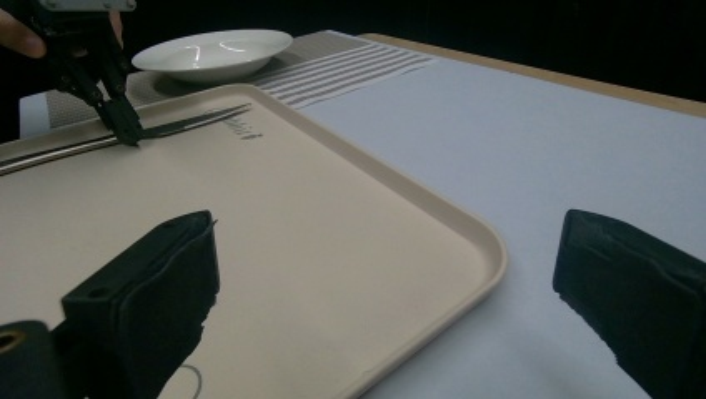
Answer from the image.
[INFO] distance from camera to the spot at (512, 228): 21.5 centimetres
[INFO] distance from camera to the spot at (104, 245): 22.3 centimetres
[INFO] distance from camera to the plate near (212, 45): 54.3 centimetres
[INFO] distance from camera to the spot at (29, 223): 24.6 centimetres
[INFO] distance from camera to the spot at (343, 72): 47.1 centimetres
